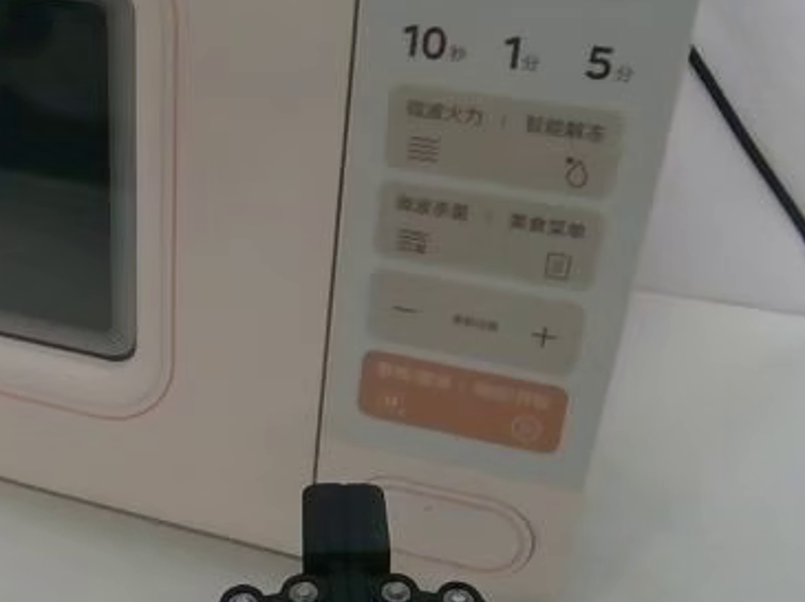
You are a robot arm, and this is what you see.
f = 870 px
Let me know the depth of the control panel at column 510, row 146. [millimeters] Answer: 220 millimeters or so.
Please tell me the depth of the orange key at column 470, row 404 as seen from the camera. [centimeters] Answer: 24.9 centimeters from the camera.
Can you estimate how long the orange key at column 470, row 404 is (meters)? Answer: close to 0.058 meters
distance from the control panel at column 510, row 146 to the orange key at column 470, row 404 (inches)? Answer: 3.1 inches
